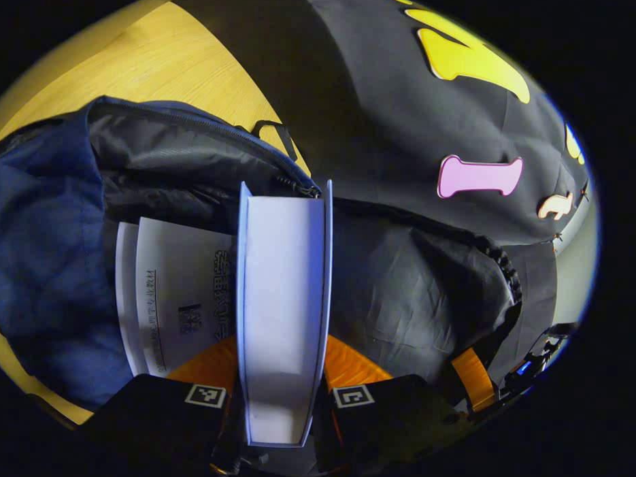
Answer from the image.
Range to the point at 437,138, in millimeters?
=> 332
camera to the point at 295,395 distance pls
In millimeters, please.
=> 88
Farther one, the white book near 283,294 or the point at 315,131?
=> point at 315,131
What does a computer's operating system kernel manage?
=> The kernel manages hardware resources such as memory, processor time and devices for running programs.
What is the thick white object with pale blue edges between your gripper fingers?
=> A thick book
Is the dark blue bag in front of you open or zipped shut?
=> Open
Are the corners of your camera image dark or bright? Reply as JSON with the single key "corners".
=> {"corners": "dark"}
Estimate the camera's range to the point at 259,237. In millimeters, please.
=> 98
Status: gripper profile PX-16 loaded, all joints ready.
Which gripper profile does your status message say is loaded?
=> The loaded gripper profile is PX-16.
